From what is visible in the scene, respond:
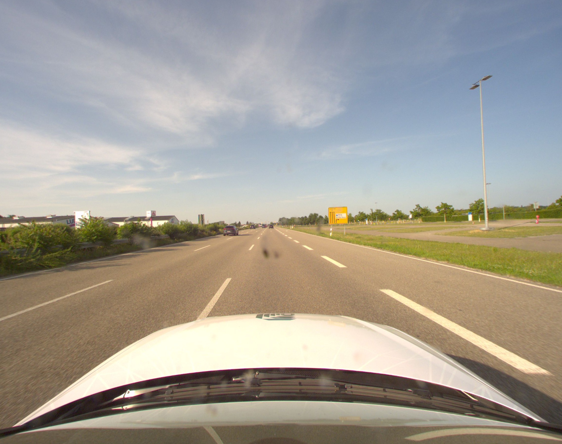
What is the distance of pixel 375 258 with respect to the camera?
10507mm

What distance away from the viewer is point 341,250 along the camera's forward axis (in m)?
14.0

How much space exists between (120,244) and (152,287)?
11591 millimetres

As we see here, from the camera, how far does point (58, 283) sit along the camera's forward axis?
663cm

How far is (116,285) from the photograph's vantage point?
6.20 m

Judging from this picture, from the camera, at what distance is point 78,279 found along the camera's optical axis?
22.8ft

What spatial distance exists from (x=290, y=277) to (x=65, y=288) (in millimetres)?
5960

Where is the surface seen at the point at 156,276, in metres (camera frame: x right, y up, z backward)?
(-3.93, -1.69, -7.26)

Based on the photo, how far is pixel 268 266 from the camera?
8.69 m

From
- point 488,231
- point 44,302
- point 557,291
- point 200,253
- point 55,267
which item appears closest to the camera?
point 44,302

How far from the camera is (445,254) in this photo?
10410 millimetres

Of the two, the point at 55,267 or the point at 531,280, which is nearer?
the point at 531,280

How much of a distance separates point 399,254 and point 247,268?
303 inches

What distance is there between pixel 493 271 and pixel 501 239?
21.5 m

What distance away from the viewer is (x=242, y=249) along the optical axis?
596 inches

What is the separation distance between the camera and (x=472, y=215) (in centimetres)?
7348

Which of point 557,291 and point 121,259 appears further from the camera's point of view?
point 121,259

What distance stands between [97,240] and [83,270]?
5695 mm

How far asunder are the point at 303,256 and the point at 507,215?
85304 mm

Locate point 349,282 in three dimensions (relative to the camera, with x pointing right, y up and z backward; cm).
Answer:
(178, -157, -623)

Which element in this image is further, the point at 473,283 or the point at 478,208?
the point at 478,208

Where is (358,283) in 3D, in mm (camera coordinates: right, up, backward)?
(1966, -1558, -6158)

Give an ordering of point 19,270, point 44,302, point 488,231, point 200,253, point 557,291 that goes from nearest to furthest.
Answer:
point 44,302 → point 557,291 → point 19,270 → point 200,253 → point 488,231
